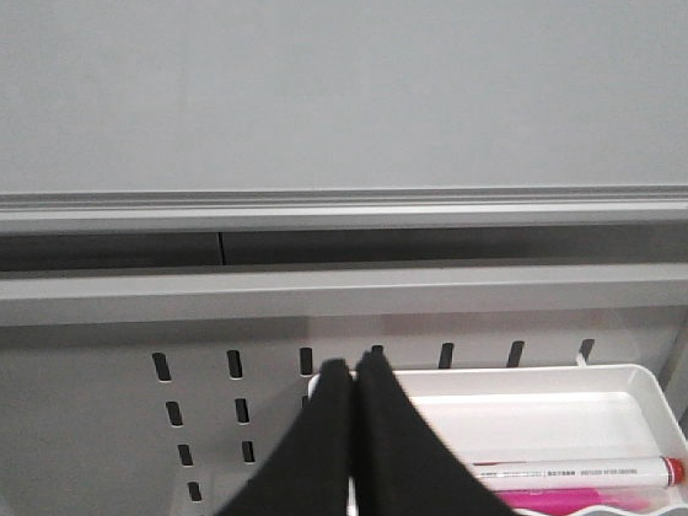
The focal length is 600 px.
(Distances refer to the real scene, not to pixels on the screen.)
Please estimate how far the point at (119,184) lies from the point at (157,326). 88mm
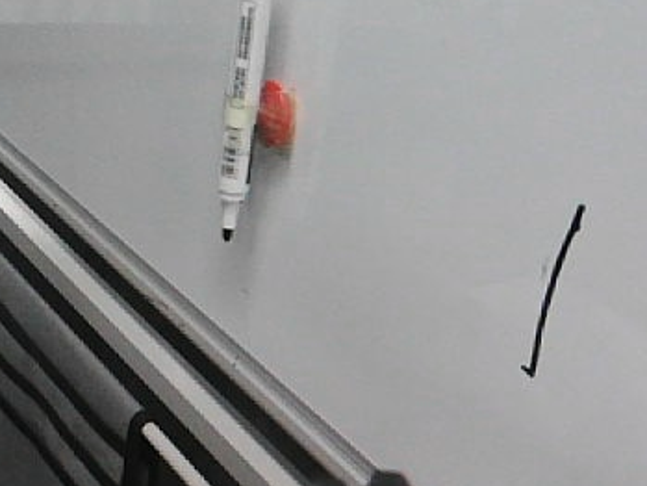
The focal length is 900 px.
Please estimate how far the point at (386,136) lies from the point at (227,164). 82mm
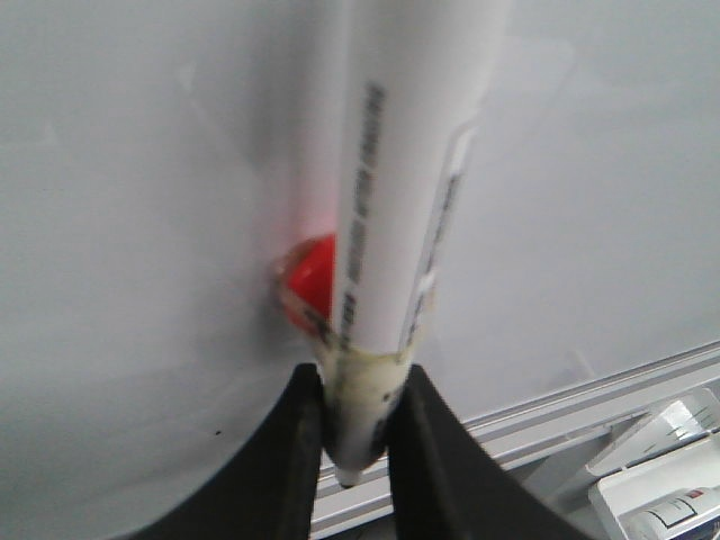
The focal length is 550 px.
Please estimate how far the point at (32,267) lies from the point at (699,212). 155mm
